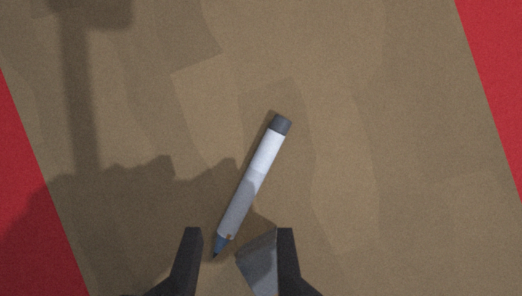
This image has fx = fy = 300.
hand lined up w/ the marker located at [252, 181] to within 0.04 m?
yes
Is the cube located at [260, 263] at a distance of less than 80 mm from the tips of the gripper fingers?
yes
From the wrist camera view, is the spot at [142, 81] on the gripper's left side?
yes
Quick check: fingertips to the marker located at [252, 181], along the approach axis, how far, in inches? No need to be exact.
about 2 in
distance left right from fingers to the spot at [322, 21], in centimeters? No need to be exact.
right: 5 cm
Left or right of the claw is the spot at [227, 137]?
left
